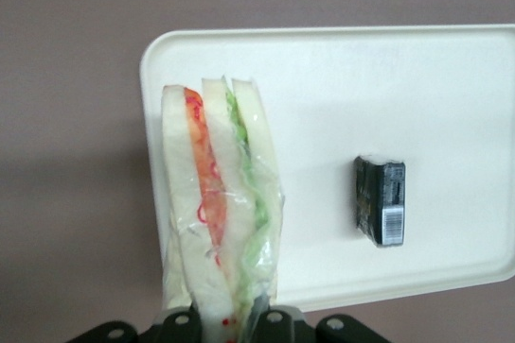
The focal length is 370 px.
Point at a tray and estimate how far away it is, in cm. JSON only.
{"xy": [439, 99], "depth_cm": 36.7}
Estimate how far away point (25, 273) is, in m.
0.325
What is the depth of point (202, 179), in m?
0.144
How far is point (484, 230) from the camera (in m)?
0.398
